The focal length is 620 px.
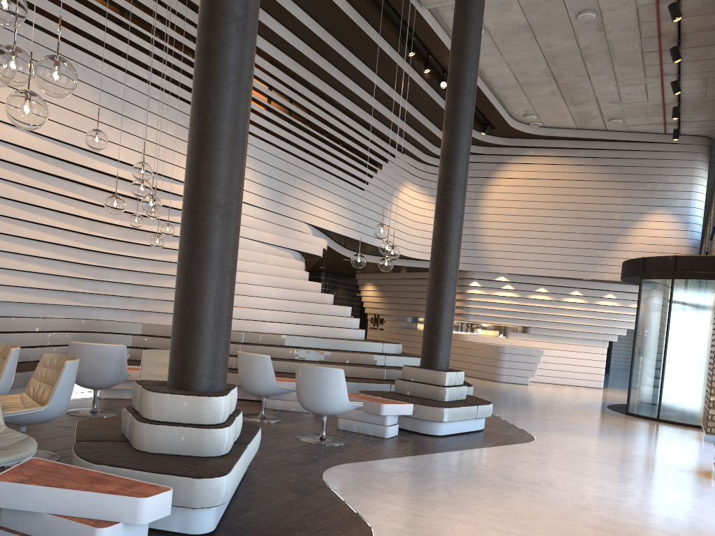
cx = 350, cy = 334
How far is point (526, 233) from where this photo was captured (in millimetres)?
15081

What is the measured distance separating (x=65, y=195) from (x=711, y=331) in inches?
376

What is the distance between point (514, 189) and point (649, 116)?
10.7ft

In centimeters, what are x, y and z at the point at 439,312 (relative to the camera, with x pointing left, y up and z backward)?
(-111, 28, -770)

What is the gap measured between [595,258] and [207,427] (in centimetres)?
1310

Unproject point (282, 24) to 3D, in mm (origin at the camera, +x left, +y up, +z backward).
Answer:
(1031, 4706, -9347)

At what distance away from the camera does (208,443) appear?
3.63 metres

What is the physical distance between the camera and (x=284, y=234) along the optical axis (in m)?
10.5

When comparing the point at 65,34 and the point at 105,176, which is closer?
the point at 65,34

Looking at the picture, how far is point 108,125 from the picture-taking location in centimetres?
721

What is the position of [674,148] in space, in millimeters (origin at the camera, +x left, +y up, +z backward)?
(-7462, 4294, -14186)

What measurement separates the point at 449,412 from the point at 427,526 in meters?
3.19

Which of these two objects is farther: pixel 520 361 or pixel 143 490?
pixel 520 361

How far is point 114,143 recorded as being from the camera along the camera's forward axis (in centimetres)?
736

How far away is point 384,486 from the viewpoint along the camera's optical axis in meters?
4.69

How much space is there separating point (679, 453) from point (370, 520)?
5.20 meters

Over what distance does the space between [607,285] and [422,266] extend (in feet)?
15.1

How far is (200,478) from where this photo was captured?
127 inches

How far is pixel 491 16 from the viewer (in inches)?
378

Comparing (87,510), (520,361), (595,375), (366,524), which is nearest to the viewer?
(87,510)

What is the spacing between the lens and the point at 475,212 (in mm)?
15408

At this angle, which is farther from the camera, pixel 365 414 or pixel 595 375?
pixel 595 375

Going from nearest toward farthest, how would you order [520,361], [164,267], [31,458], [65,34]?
1. [31,458]
2. [65,34]
3. [164,267]
4. [520,361]
